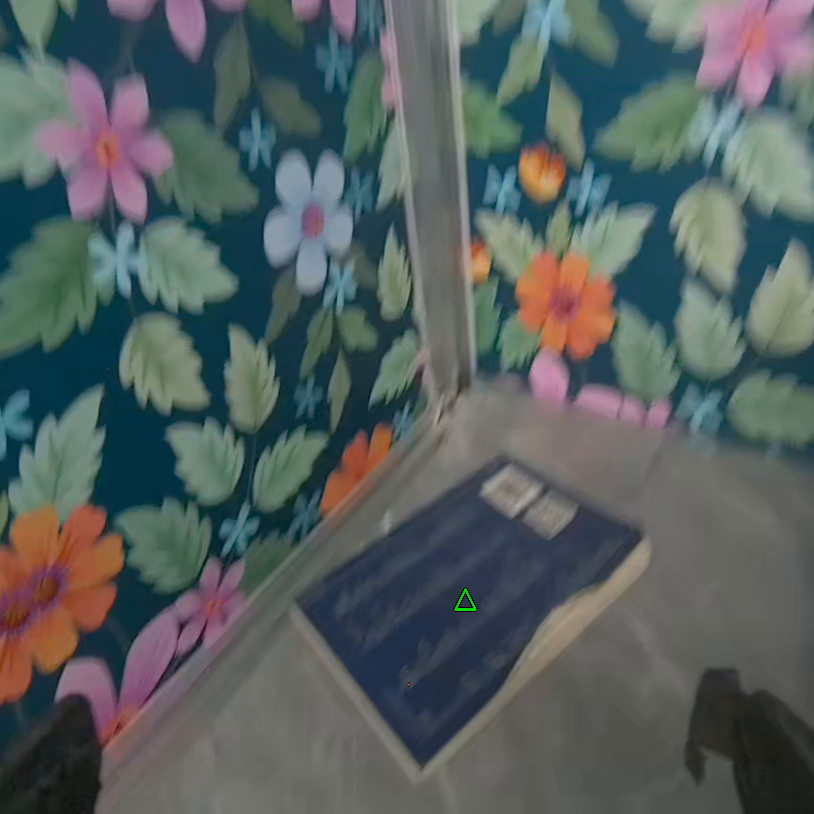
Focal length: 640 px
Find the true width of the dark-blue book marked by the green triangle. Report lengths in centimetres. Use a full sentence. The dark-blue book marked by the green triangle is roughly 20.1 centimetres across.
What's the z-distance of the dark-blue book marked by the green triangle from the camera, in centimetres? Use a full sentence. Seen from the camera, the dark-blue book marked by the green triangle lies at a depth of 39.5 centimetres.
